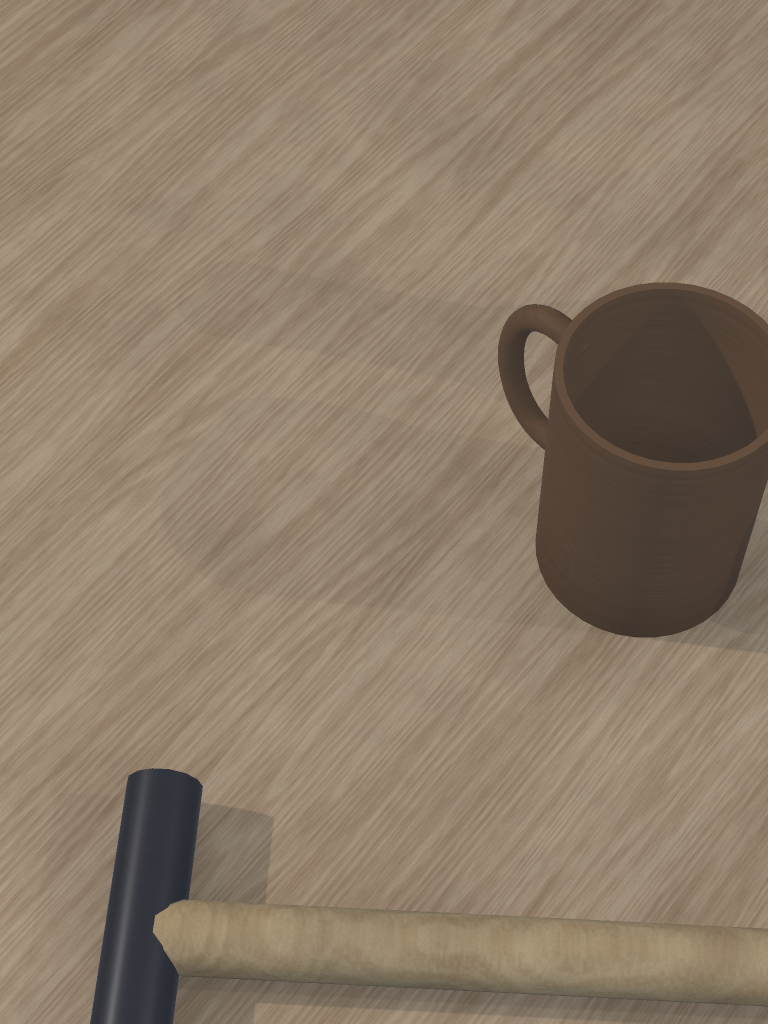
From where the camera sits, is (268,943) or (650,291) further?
(650,291)

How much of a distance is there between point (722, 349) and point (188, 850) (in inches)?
10.14

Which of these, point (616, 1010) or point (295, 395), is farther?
point (295, 395)

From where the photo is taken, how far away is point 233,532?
2.196ft

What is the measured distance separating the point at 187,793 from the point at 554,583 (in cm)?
16.2

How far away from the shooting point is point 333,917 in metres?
0.557

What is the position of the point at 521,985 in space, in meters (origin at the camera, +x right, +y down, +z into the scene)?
(0.045, 0.154, 0.550)

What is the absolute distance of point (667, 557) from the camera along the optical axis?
0.592 metres

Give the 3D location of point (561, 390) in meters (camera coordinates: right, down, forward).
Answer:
(0.059, -0.041, 0.565)

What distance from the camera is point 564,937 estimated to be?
0.550 m

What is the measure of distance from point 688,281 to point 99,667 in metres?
0.305

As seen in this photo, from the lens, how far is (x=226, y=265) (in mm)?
746

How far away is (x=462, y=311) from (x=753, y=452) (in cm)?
21.0

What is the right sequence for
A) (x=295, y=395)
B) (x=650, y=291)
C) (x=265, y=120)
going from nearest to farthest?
(x=650, y=291) → (x=295, y=395) → (x=265, y=120)

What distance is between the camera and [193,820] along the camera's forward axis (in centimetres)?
58.3

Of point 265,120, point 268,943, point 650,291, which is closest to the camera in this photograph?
point 268,943

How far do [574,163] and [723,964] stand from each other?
38.5 cm

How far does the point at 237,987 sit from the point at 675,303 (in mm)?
280

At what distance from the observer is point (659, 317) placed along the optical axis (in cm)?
60.2

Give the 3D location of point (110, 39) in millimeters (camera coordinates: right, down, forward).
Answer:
(-134, -232, 829)

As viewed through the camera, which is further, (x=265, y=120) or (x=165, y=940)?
(x=265, y=120)

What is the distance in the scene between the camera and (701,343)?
608 millimetres

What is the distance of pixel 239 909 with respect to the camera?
1.837 ft
